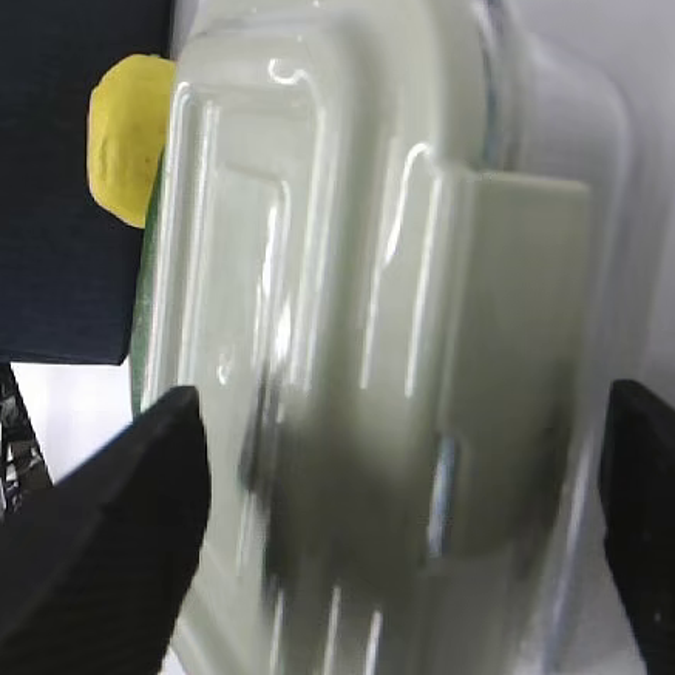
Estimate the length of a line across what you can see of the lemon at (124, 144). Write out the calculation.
Real size ≈ 6.1 cm
Edge pixels: (116, 215), (136, 54)
Apparent size = √((136 − 116)² + (215 − 54)²) = 162 px
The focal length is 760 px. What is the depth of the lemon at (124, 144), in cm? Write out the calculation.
Distance = focal length × real size / apparent size = 760 × 6.1 / 162 = 28.6 cm
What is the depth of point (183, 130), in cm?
14.4
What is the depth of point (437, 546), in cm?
9.6
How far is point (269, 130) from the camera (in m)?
0.113
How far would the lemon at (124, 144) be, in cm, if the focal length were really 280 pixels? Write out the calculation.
Distance = focal length × real size / apparent size = 280 × 6.1 / 162 = 10.5 cm
